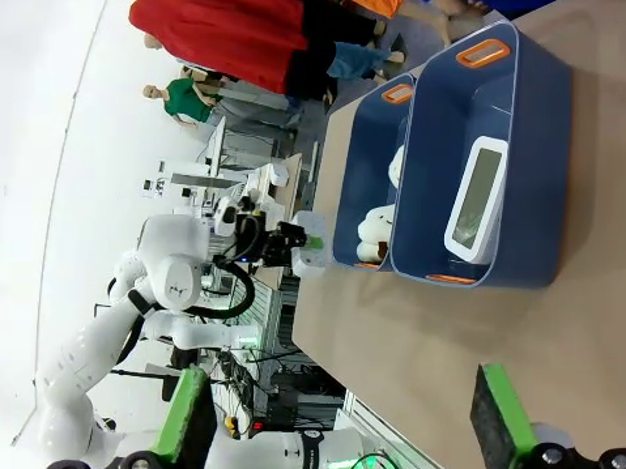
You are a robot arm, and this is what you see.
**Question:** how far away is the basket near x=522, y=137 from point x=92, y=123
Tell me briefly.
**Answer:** Somewhere around 3.57 m.

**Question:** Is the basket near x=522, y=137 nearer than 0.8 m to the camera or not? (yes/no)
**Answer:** Yes.

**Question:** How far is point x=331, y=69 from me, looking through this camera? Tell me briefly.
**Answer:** Close to 2.60 m.

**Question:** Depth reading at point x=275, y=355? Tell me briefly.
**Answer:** I'd estimate 2.07 m.

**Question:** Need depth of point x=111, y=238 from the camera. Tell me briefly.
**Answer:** I'd say 3.42 m.

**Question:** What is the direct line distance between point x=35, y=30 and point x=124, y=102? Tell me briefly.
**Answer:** My estimate is 1.01 m.

